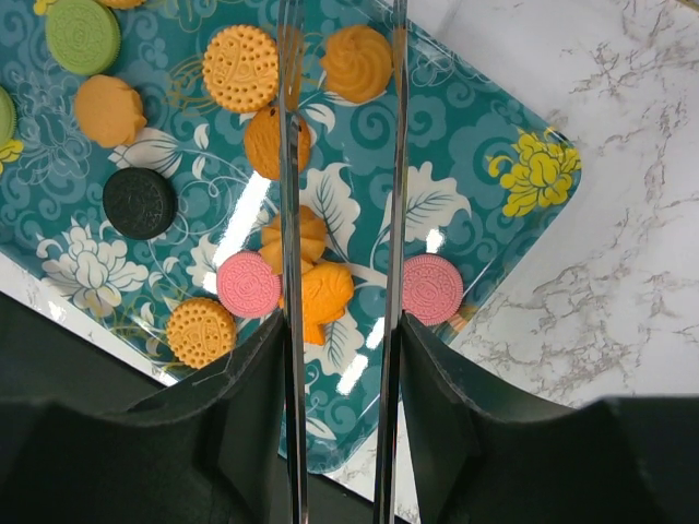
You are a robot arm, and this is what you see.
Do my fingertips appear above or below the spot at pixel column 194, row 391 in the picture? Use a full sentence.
In the picture, the fingertips are above the spot at pixel column 194, row 391.
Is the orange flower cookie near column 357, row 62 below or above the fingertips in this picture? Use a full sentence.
In the picture, the orange flower cookie near column 357, row 62 is above the fingertips.
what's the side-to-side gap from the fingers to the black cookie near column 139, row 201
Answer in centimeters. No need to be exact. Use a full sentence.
The lateral shift required before the jaws line up with the black cookie near column 139, row 201 is 13 centimeters left.
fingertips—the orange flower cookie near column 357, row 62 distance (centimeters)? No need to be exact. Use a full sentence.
The gap from the gripper tips to the orange flower cookie near column 357, row 62 is around 16 centimeters.
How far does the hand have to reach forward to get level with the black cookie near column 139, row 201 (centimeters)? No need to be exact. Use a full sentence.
The axial distance from the jaws to the black cookie near column 139, row 201 is 12 centimeters.
